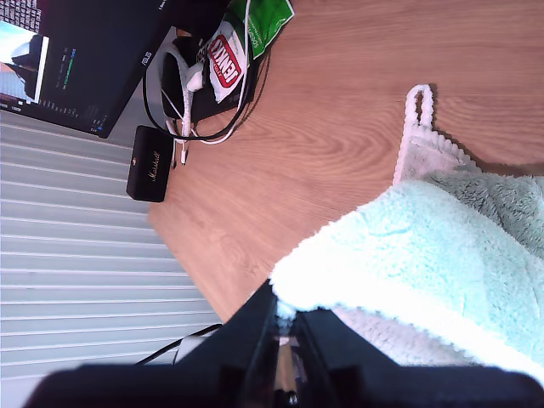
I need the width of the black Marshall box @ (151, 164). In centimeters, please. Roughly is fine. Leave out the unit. 8
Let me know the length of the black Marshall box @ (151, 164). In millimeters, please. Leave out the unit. 157
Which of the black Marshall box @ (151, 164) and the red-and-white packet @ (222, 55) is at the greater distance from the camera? black Marshall box
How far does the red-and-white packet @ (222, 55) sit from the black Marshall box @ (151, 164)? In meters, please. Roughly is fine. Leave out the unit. 0.32
